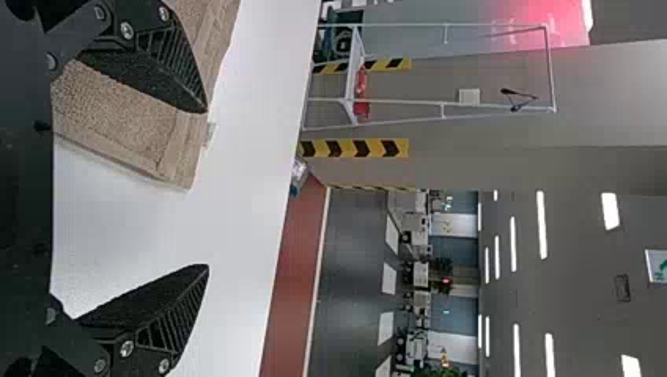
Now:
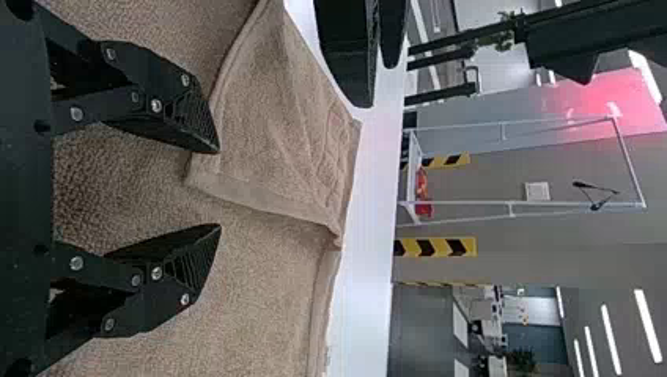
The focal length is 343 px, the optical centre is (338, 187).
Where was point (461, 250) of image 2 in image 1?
[394, 151]
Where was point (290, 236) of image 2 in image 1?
out of view
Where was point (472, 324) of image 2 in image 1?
[403, 234]
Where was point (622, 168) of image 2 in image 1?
[544, 79]
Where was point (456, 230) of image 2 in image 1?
[391, 131]
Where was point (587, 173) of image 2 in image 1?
[515, 82]
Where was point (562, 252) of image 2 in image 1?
[482, 154]
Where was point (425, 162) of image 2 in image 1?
[368, 64]
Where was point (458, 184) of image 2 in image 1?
[397, 88]
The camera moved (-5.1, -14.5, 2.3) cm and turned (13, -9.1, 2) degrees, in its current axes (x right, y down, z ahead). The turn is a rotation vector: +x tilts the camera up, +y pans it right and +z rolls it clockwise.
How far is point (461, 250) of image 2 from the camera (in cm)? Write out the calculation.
Match in image 1: (394, 151)
Lens distortion: small
Corrected for the turn = (394, 151) rotated by (-13, 9.1, -2) degrees = (452, 226)
Shift in y = 226 - 250 = -24 px
Pixels from centre = 226 - 187 = 39 px
Depth = (focal length * move down - pixels from centre * move ahead) / shift = (343 * (-14.5) - 39 * 2.3) / (-24) = (-4973.5 - 89.7) / (-24) = -5063.2 / (-24) = 211.0 cm
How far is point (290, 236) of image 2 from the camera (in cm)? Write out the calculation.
Match in image 1: out of view, so can't triangulate
Depth: about 28.2 cm
